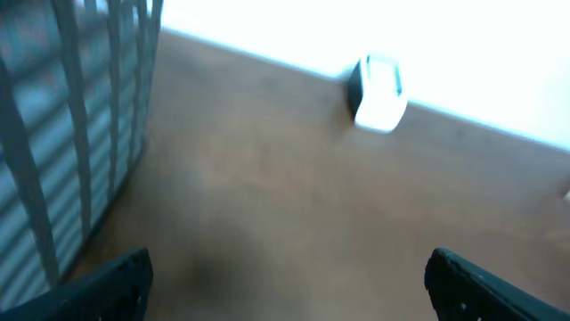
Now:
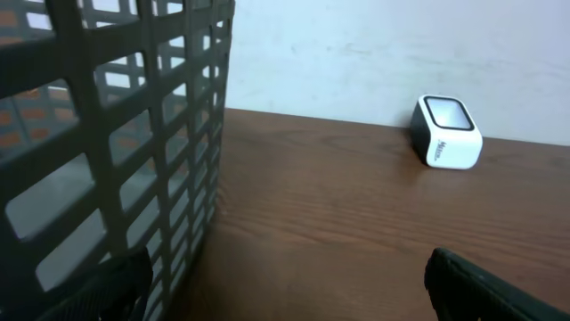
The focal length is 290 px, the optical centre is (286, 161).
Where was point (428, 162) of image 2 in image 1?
[356, 120]
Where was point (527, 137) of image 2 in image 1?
[443, 109]
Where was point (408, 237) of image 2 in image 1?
[322, 186]
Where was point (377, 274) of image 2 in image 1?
[289, 215]
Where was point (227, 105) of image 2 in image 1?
[167, 22]
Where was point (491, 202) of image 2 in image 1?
[397, 163]
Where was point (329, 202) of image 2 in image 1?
[259, 147]
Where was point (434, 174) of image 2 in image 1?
[359, 132]
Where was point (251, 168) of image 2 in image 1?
[186, 102]
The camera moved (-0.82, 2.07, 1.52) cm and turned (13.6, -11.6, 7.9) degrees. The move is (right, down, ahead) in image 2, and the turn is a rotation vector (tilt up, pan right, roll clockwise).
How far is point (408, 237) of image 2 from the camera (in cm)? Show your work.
In image 1: (322, 186)
Lens distortion: small
Without the rotation = (322, 186) rotated by (-13.6, 11.6, -7.9) degrees = (396, 251)
Parallax in y = 251 - 237 = 14 px
Pixels from centre = 251 - 161 = 90 px
Depth = (focal length * move down - pixels from centre * move ahead) / parallax = (290 * 2.07 - 90 * 1.52) / 14 = (600.3 - 136.8) / 14 = 463.5 / 14 = 33.1 cm
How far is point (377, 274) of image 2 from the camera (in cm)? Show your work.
In image 1: (289, 215)
Lens distortion: small
Without the rotation = (289, 215) rotated by (-13.6, 11.6, -7.9) degrees = (365, 288)
Parallax in y = 288 - 274 = 14 px
Pixels from centre = 288 - 161 = 127 px
Depth = (focal length * move down - pixels from centre * move ahead) / parallax = (290 * 2.07 - 127 * 1.52) / 14 = (600.3 - 193.04) / 14 = 407.26 / 14 = 29.1 cm
